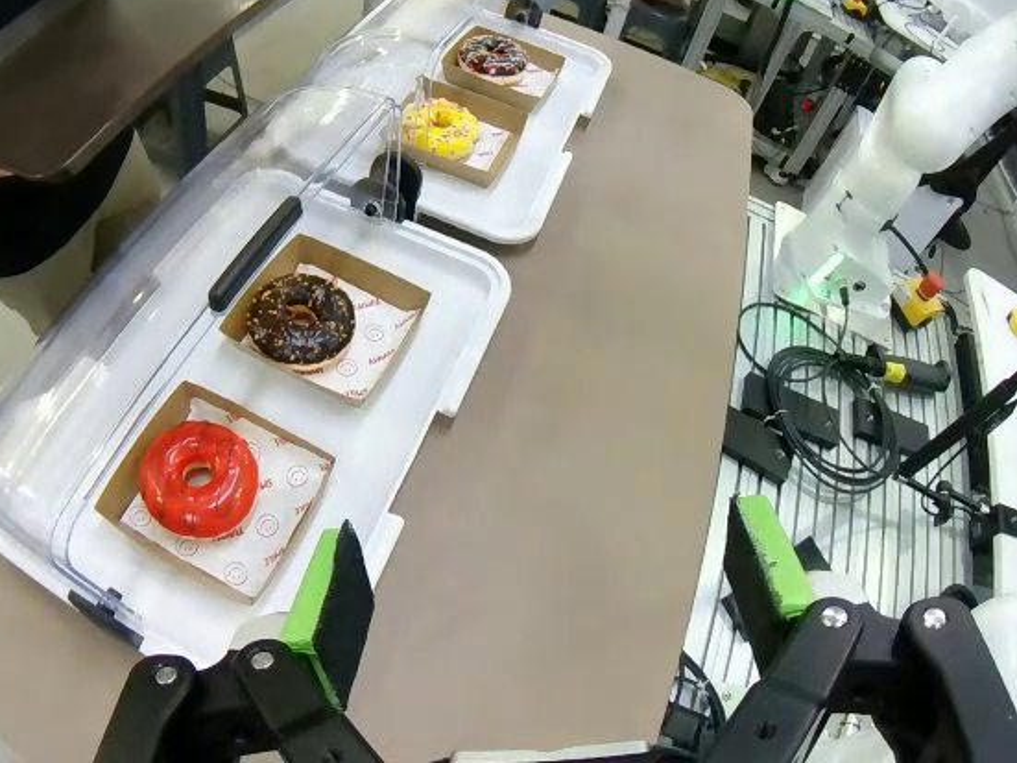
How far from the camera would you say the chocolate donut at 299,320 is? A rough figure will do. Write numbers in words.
fifty-six centimetres
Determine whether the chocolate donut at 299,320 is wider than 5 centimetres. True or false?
true
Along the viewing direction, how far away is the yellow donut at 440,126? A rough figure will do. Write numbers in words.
seventy-six centimetres
